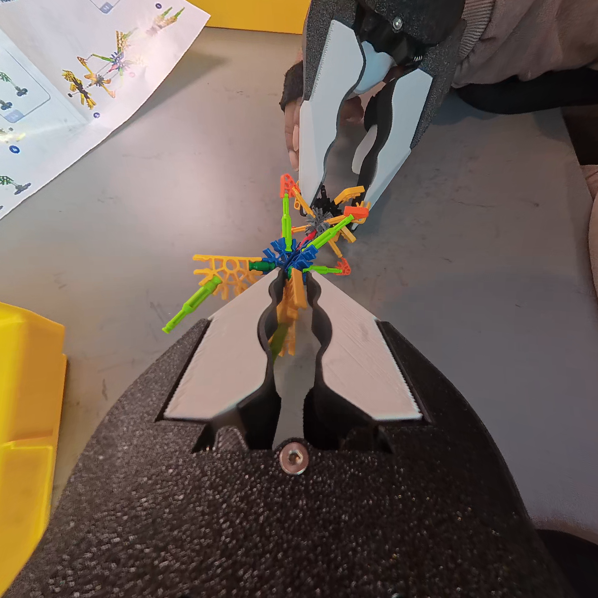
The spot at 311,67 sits 14.3 centimeters from the camera.
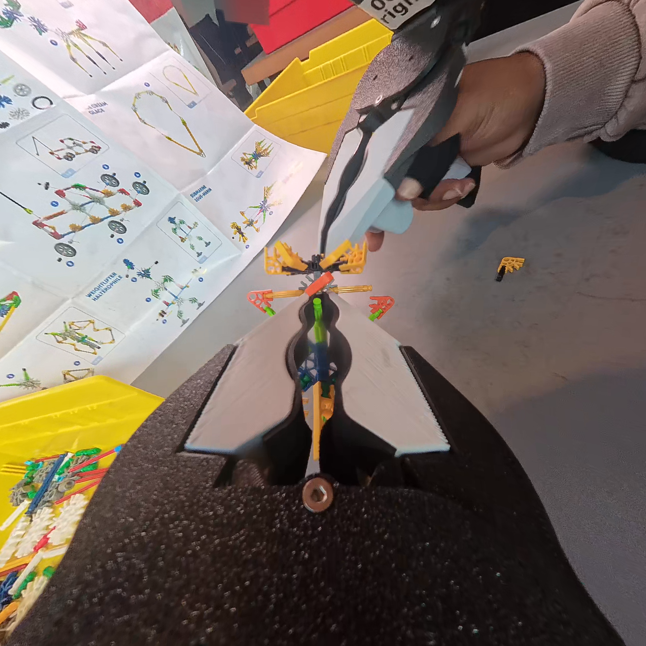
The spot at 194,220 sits 37.7 centimeters from the camera.
